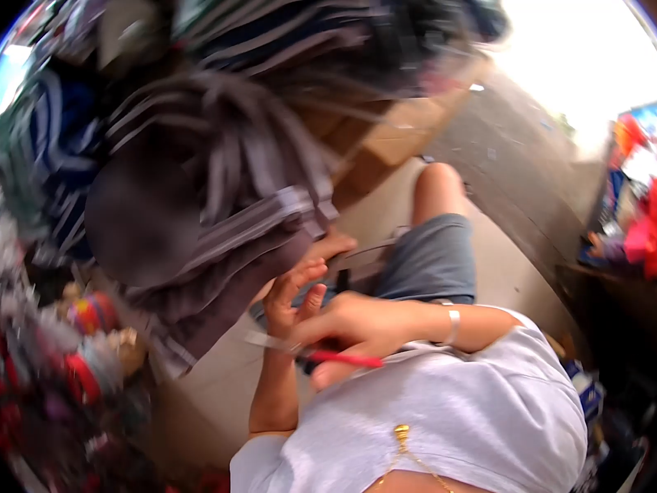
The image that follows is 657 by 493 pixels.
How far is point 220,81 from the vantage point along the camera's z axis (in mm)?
196

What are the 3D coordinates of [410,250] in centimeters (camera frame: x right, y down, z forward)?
(16.4, 0.7, 48.5)

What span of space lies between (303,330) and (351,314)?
46mm

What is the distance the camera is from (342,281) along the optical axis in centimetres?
59.2

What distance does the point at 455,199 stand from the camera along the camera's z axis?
51.3 cm

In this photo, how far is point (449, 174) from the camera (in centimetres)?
52.4

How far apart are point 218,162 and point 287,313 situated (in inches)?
7.17

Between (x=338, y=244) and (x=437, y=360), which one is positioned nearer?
(x=437, y=360)

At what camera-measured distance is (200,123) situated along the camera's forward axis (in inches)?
8.66

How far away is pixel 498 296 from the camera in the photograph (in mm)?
966

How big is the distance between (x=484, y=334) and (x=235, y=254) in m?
0.305

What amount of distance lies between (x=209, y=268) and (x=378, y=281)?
1.203 feet

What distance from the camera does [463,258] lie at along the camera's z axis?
46.6cm

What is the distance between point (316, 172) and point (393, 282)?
318 mm

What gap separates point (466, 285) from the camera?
1.527ft

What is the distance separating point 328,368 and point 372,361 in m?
0.048

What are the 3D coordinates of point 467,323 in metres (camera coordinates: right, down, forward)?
(0.164, 0.091, 0.255)

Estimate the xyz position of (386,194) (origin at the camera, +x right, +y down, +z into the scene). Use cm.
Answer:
(23.7, -21.0, 99.3)

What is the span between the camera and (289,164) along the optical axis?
0.244 m
